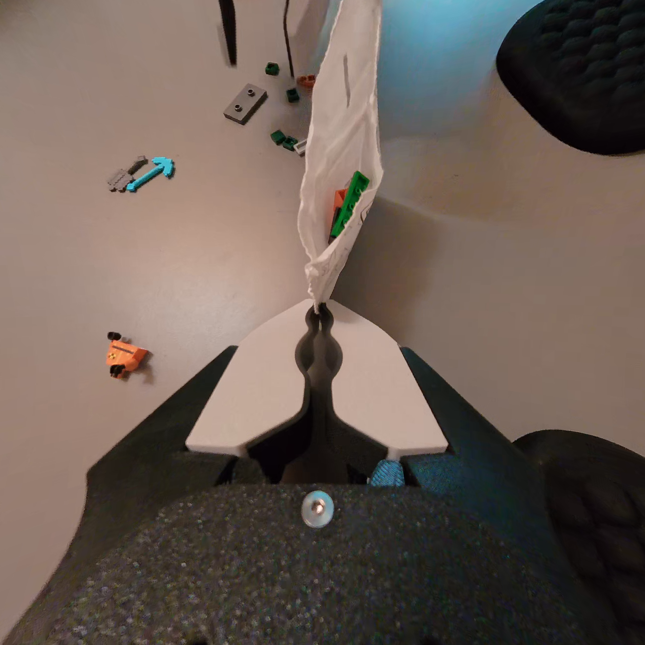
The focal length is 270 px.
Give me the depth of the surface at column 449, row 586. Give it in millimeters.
About 41 millimeters
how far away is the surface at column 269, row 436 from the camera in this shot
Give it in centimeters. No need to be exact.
About 7 centimeters
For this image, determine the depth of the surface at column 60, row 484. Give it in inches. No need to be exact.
About 5 inches
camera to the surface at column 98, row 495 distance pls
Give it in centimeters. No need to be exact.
About 5 centimeters
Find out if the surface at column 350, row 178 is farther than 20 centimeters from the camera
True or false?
False
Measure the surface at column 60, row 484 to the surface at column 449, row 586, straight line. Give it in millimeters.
About 186 millimeters
